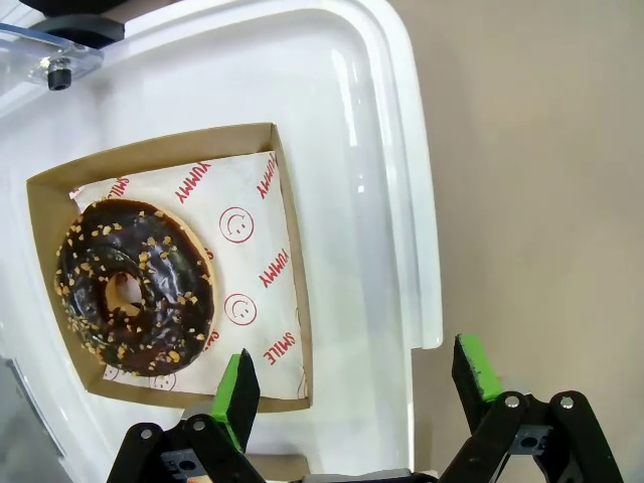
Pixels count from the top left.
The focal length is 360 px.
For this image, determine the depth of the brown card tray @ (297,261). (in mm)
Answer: 164 millimetres, roughly.
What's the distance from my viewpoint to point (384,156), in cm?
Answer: Point (384,156) sits about 15.0 centimetres away.
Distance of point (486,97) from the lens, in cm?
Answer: It's roughly 17.1 centimetres from the lens.
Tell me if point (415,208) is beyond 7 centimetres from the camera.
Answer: yes
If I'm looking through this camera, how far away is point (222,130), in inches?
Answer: It's 5.6 inches away.
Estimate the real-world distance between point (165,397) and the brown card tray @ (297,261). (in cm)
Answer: About 10.4 centimetres, straight-line.
